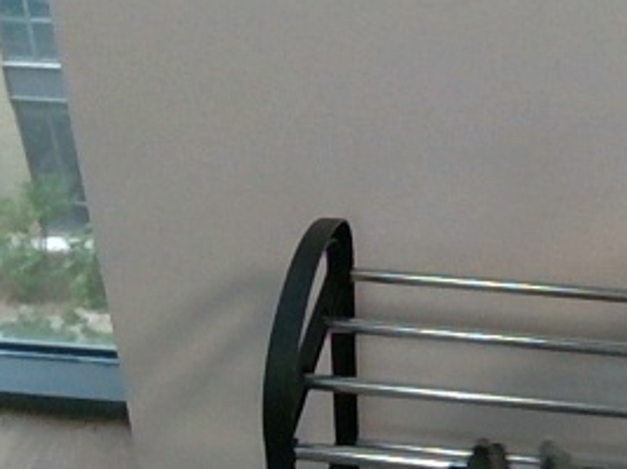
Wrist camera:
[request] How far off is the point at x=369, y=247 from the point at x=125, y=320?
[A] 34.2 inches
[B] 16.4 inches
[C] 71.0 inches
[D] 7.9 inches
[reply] [D] 7.9 inches
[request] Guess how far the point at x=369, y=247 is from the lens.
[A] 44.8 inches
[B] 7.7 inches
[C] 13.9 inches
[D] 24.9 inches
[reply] [D] 24.9 inches
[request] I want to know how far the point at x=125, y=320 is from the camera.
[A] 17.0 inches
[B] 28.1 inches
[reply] [B] 28.1 inches
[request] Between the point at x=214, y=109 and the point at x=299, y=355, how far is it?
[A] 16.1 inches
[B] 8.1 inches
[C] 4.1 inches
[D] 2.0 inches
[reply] [B] 8.1 inches
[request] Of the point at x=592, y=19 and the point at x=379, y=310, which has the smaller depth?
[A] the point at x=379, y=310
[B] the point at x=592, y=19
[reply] [B] the point at x=592, y=19
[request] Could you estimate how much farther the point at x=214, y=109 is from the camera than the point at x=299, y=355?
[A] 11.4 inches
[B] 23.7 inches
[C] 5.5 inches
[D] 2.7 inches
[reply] [C] 5.5 inches
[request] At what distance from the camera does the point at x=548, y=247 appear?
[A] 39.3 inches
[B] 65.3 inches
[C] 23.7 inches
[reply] [C] 23.7 inches
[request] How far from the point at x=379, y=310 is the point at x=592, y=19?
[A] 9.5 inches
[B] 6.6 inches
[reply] [A] 9.5 inches
